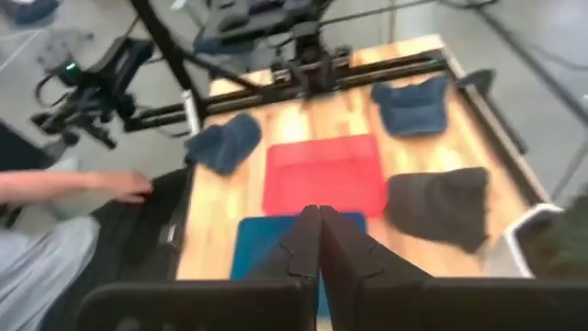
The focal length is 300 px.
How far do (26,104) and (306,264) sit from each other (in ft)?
12.428

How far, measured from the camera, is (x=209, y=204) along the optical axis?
2.424ft

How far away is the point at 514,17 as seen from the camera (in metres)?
2.123

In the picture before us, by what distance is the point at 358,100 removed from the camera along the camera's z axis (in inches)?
33.38

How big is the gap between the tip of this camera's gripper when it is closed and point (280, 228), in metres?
0.506

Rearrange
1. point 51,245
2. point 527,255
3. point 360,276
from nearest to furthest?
point 360,276 < point 527,255 < point 51,245

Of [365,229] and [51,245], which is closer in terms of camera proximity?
[365,229]

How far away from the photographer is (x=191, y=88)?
87.2 centimetres

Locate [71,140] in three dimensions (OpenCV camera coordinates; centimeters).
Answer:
(-59.2, -7.2, 78.9)

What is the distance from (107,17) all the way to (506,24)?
395.6 centimetres

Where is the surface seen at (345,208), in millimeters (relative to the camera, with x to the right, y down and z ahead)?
(119, 91, 656)

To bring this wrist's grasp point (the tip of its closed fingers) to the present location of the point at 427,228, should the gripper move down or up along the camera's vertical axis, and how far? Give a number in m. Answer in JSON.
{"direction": "down", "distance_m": 0.104}

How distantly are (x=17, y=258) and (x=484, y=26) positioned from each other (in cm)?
286.0

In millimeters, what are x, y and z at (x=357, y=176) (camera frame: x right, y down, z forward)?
(154, 21, 696)

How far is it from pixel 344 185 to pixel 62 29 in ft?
13.868

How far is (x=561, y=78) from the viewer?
175.5 centimetres

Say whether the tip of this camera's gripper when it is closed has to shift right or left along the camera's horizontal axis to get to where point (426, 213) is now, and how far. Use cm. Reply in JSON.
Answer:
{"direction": "right", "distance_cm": 26.6}

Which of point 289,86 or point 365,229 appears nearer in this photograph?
point 365,229

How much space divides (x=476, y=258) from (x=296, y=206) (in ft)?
1.202

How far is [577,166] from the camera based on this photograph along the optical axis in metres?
1.413

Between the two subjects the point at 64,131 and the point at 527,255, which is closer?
the point at 527,255

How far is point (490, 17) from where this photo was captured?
2.218 metres

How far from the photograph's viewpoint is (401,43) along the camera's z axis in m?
0.958

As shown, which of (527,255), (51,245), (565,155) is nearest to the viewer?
(527,255)

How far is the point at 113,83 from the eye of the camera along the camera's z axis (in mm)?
854

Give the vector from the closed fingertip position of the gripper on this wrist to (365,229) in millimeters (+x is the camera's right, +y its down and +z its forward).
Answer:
(132, 103, 470)

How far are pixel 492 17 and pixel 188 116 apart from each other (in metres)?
2.431
